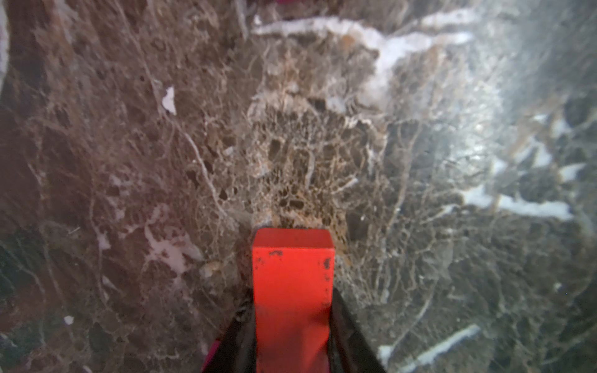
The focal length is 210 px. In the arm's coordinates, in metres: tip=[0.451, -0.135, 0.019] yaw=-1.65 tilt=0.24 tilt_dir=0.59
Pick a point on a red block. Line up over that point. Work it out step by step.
Red block: pixel (293, 271)
Where the gripper would land: (293, 299)
Gap right in the picture ~ 0.002 m
Gap up in the picture ~ 0.023 m
Picture right, in the arm's axes = (cos(yaw), sin(yaw)) = (cos(-1.65), sin(-1.65)) = (-0.079, -0.997)
Picture up, in the arm's axes = (-sin(yaw), cos(yaw)) = (0.997, -0.079)
Move = gap right * picture right + gap up * picture up = 0.002 * (-0.079, -0.997) + 0.023 * (0.997, -0.079) = (0.023, -0.004) m
New position = tip + move = (0.451, -0.135) + (0.023, -0.004) = (0.474, -0.139) m
Distance to move = sqrt(0.023**2 + (-0.004)**2) = 0.023 m
Lined up to begin with (within 0.02 m)? 0.023 >= 0.02, so no
